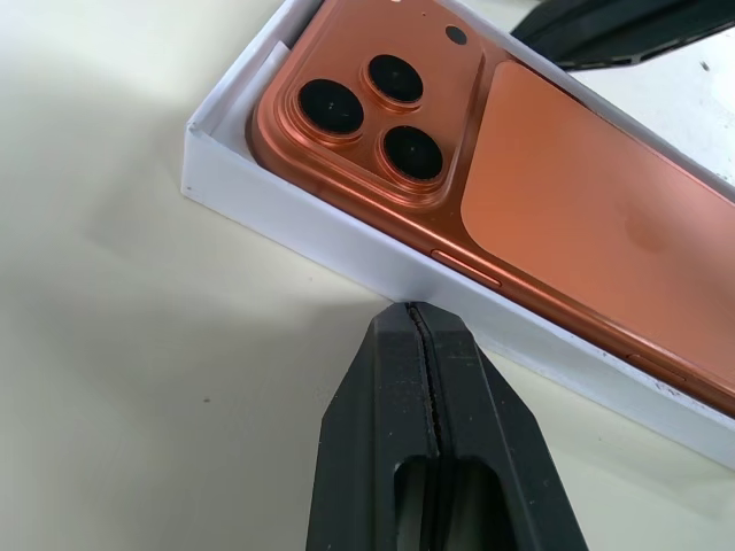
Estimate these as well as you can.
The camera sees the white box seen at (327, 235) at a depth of 9.3cm.
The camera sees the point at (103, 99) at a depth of 9.8cm.
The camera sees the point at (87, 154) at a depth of 9.3cm.
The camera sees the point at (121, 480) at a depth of 7.5cm.
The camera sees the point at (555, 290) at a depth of 9.5cm.
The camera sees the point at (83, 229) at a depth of 8.7cm.
